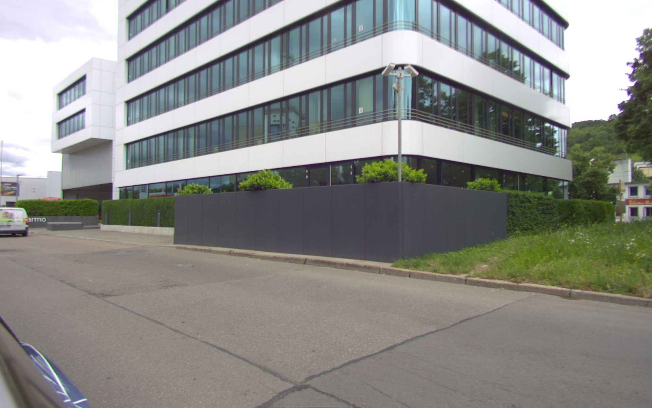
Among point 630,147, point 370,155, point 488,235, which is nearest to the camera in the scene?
point 488,235

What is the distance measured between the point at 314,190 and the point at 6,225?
20.6 meters

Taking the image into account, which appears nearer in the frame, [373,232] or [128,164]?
[373,232]

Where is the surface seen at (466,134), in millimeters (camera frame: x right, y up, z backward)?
(6644, 3022, -15511)

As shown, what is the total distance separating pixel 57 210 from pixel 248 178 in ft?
100

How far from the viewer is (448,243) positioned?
29.1ft

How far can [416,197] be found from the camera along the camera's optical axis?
8.00 metres

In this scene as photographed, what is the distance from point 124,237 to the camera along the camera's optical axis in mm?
19253

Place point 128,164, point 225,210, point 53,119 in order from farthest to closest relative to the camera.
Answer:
point 53,119, point 128,164, point 225,210

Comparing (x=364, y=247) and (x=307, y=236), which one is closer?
(x=364, y=247)

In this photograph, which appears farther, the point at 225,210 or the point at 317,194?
the point at 225,210

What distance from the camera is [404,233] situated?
766cm

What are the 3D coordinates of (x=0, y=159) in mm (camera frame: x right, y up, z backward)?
(-35466, 4680, -37532)

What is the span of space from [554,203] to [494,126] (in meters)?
17.2

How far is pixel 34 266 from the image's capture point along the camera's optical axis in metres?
9.23

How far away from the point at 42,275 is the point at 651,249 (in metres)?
13.9

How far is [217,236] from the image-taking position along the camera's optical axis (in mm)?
11867

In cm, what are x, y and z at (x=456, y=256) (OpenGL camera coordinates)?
(329, -127, -824)

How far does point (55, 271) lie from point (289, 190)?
617 centimetres

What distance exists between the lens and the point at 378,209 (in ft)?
26.3

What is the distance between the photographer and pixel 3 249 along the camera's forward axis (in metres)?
13.9

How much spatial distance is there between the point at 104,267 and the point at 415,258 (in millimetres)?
7826

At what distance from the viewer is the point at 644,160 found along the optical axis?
2231 centimetres
